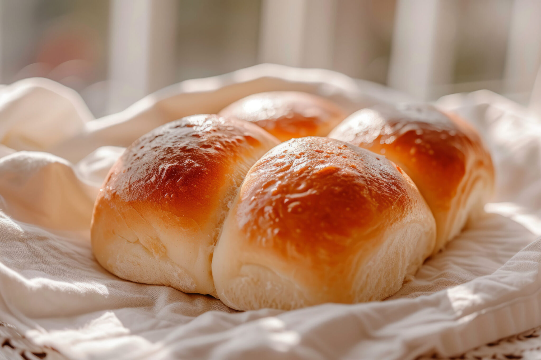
To grasp the dinner roll near x=321, y=229, the gripper must open about 7.9 cm.
